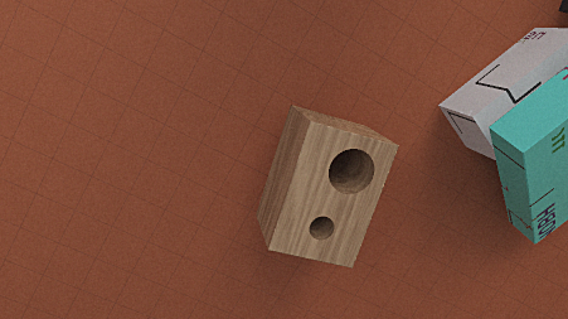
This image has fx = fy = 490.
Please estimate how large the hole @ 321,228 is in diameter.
0.5 inches
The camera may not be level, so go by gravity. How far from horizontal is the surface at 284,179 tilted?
90 degrees
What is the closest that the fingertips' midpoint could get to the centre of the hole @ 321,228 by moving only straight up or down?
2.3 inches
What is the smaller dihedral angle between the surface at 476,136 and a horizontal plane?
90 degrees
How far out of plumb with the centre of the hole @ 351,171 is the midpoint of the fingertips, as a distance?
2.6 inches
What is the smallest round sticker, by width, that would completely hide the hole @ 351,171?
0.9 inches
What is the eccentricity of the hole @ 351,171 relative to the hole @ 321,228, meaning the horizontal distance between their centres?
1.3 inches
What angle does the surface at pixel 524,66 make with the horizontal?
89 degrees
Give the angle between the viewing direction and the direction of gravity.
19 degrees
